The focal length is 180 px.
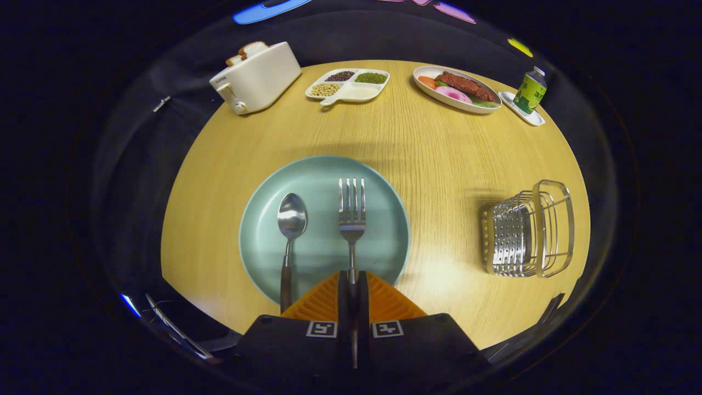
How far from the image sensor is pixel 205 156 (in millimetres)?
312

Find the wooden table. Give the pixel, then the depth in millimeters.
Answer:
(439, 142), 235 millimeters

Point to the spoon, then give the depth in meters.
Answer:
(290, 230), 0.206 meters

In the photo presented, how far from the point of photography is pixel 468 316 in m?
0.15

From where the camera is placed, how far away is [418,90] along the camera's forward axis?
0.28 m

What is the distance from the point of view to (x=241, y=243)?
188 millimetres

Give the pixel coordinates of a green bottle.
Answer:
[530, 90]

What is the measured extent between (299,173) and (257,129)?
7.93 inches

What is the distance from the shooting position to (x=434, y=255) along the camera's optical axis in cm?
18.6

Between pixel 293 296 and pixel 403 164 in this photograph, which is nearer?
pixel 293 296

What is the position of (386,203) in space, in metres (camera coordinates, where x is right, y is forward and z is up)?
(0.036, 0.203, 0.002)

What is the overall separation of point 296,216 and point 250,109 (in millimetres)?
337

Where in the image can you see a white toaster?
(258, 77)

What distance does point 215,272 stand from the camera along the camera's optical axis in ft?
0.70

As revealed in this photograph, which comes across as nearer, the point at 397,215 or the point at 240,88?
the point at 397,215

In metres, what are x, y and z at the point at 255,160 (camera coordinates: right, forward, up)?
(-0.174, 0.271, 0.089)

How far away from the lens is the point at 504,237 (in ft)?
0.48

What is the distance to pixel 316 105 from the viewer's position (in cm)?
30.0

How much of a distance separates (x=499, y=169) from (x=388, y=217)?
0.20 metres

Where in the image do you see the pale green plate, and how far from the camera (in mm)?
(378, 181), 204 mm

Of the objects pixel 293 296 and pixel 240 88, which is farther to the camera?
pixel 240 88

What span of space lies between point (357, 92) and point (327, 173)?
0.21 metres

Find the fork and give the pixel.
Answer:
(351, 219)
